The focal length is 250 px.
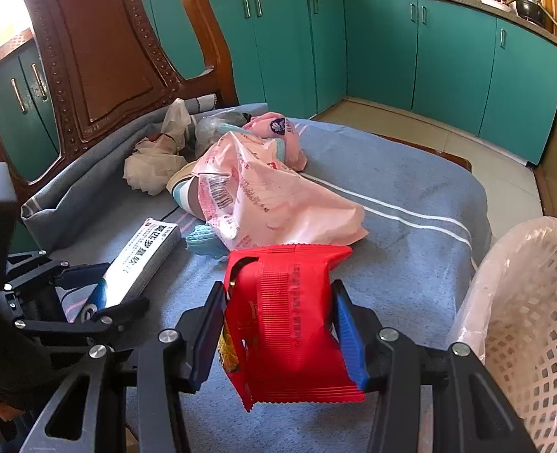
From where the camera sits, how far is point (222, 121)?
27.3 centimetres

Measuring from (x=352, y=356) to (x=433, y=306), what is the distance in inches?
4.05

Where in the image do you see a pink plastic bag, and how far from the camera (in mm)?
(267, 198), 159 mm

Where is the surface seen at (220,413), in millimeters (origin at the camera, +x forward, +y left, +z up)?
(118, 34, -111)

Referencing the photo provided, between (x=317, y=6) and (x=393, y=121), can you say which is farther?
(x=393, y=121)

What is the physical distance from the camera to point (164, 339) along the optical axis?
0.07 m

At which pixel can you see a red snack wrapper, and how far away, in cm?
(287,317), 9.7 cm

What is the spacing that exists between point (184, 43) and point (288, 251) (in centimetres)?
73.3

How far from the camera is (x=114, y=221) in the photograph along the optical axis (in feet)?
0.84

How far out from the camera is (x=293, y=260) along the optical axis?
103 mm

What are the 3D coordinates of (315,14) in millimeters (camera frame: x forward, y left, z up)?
(865, -170, 983)

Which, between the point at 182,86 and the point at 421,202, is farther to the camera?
the point at 182,86

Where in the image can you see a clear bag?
(544,317)

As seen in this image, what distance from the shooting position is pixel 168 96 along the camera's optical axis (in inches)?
12.05

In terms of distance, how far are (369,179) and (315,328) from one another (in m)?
0.18

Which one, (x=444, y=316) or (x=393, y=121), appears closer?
(x=444, y=316)

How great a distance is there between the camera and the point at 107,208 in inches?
11.02

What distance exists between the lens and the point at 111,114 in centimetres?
25.1

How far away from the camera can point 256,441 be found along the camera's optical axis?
0.339 feet

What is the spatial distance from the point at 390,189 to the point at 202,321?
0.673 feet
